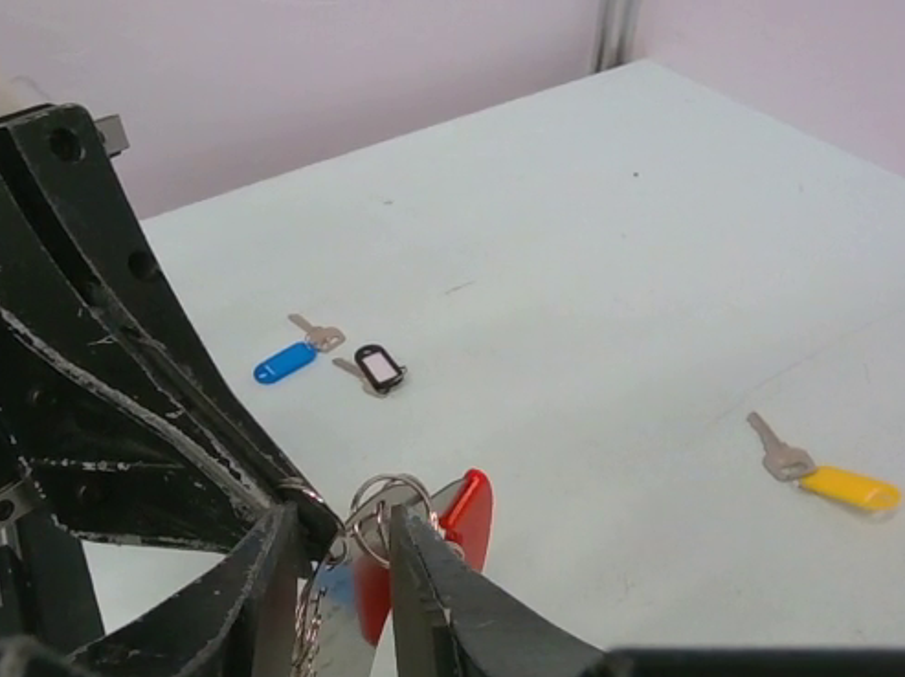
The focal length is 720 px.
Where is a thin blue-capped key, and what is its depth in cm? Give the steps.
Location: (296, 355)
Endpoints: (258, 379), (312, 347)
Span in the image = √((312 − 258)² + (379 − 347)²) = 63 px
True span ≈ 4.5 cm
Depth = focal length × true span / span in the image = 720 × 4.5 / 63 = 51.4 cm
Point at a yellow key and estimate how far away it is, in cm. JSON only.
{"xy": [836, 483], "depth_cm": 38.4}
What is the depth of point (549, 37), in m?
0.760
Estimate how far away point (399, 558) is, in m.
0.126
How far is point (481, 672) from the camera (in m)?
0.069
